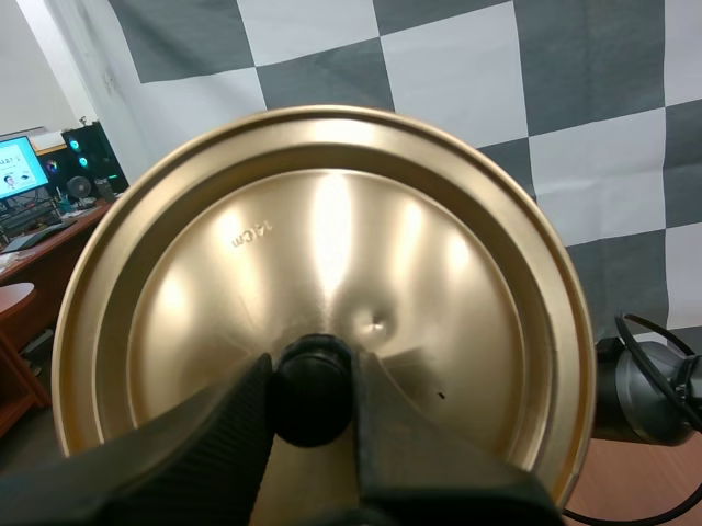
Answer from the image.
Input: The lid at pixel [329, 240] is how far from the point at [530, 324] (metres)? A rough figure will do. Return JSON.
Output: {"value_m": 0.07}
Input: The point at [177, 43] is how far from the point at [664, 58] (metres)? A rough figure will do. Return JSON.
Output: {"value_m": 0.58}
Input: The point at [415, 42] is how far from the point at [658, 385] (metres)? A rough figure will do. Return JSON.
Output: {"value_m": 0.44}
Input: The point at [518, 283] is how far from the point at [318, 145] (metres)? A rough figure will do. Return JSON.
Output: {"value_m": 0.08}
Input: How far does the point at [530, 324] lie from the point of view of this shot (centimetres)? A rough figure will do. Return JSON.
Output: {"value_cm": 14}
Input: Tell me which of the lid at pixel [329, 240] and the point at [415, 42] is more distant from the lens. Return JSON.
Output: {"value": "point at [415, 42]"}
